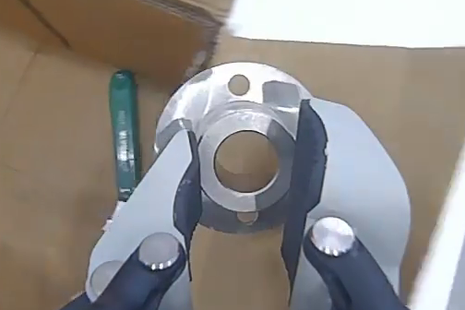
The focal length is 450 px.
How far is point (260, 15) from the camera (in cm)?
38.6
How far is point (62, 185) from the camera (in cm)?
35.9
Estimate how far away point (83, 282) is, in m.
0.344
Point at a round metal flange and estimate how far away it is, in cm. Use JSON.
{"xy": [232, 98], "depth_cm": 13.3}
